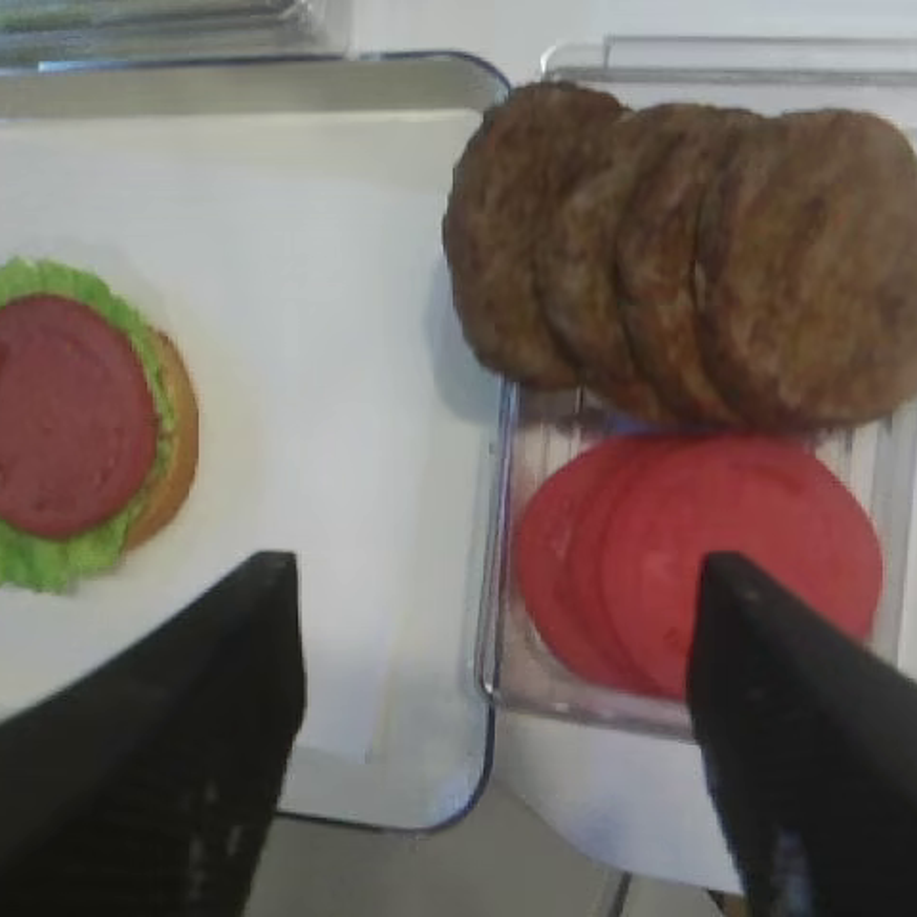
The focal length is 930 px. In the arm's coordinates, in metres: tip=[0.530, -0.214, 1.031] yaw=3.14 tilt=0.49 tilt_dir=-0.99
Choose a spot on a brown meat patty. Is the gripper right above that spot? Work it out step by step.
Brown meat patty: at (824, 249)
Going straight down, the gripper lands at: (649, 525)
Error right in the picture ≈ 0.050 m
Error up in the picture ≈ 0.080 m
Picture right, in the arm's axes = (cos(yaw), sin(yaw)) = (cos(3.14), sin(3.14)) = (-1.000, 0.002)
Picture up, in the arm's axes = (-sin(yaw), cos(yaw)) = (-0.002, -1.000)
Move = error right · picture right + error up · picture up = 0.050 · (-1.000, 0.002) + 0.080 · (-0.002, -1.000) = (-0.050, -0.080) m
Target = tip + move = (0.530, -0.214) + (-0.050, -0.080) = (0.480, -0.294) m
Distance to move = √((-0.050)² + (-0.080)²) = 0.094 m
Lined up (within 0.02 m)? 0.094 ≥ 0.02, so no
